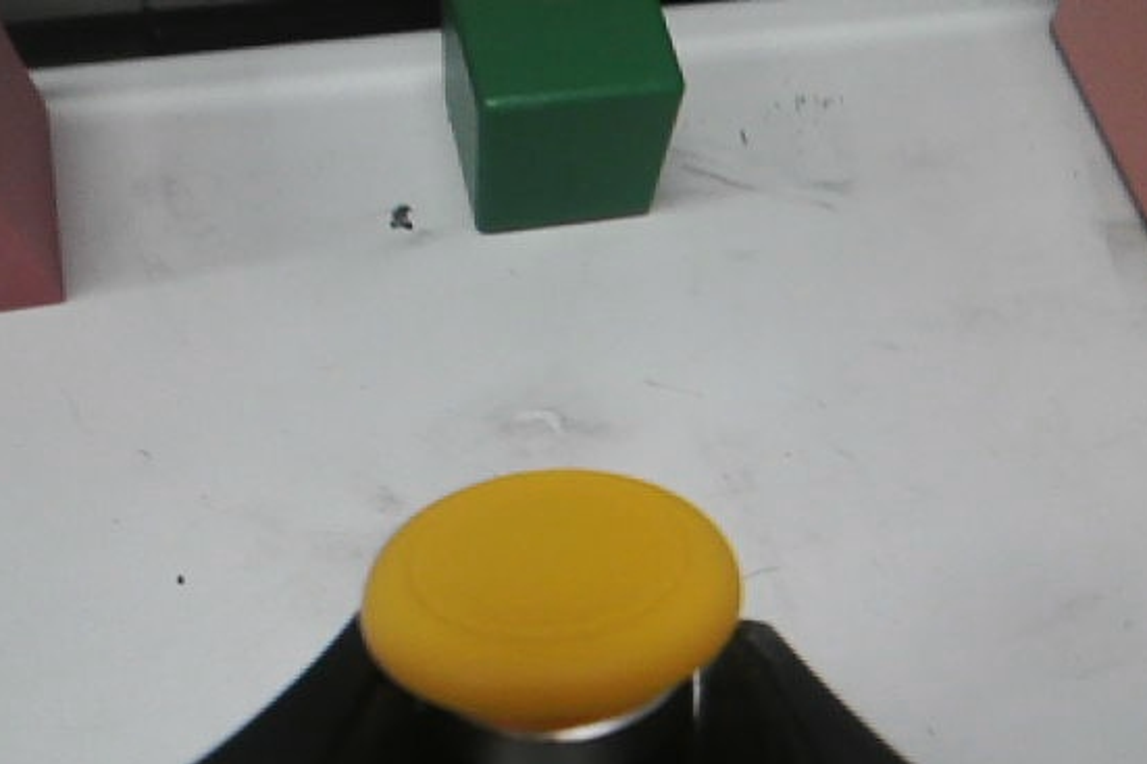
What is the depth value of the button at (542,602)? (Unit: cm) 10.1
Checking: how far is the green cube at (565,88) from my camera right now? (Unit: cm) 23.0
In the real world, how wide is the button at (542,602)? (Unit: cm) 3.9
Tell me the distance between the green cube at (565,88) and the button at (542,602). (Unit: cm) 16.1
